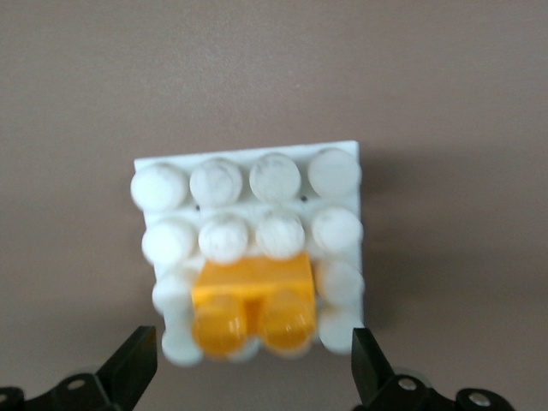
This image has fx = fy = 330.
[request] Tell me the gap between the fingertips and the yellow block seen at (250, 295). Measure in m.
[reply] About 0.019 meters straight-line.
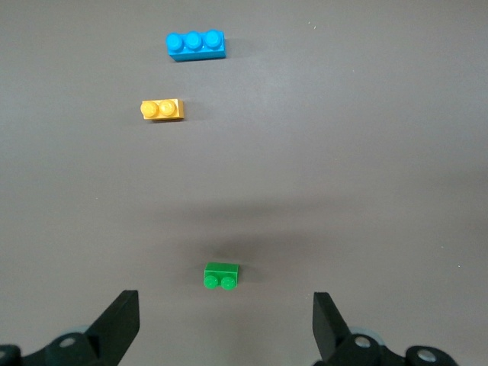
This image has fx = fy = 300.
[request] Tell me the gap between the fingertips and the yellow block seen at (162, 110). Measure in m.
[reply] About 0.407 meters straight-line.
